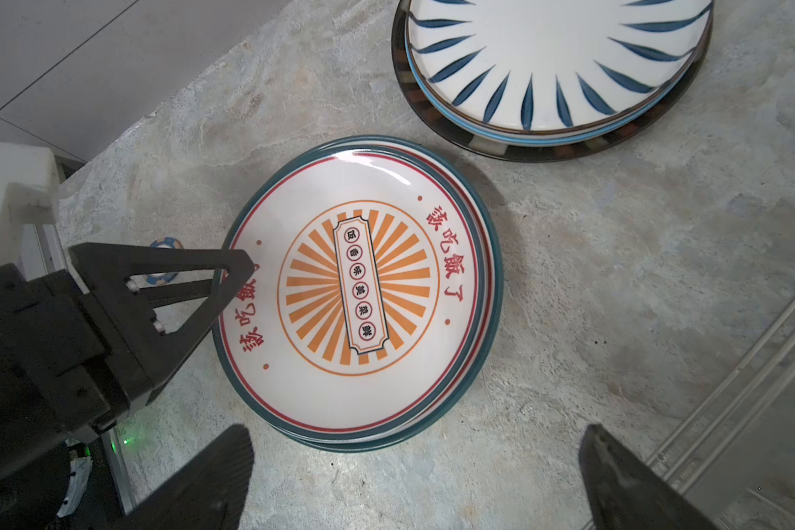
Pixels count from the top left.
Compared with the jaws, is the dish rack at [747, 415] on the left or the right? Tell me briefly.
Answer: Right, I think.
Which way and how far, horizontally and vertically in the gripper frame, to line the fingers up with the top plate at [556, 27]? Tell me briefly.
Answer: Move the gripper 4.2 inches right and 4.4 inches up.
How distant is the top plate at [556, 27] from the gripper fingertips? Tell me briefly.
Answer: The gap is 10.9 inches.
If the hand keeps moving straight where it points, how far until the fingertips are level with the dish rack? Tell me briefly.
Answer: 2.8 inches forward.
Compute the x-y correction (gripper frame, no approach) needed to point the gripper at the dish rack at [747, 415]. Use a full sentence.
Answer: It's 7.6 inches right and 3.1 inches down in the gripper's frame.
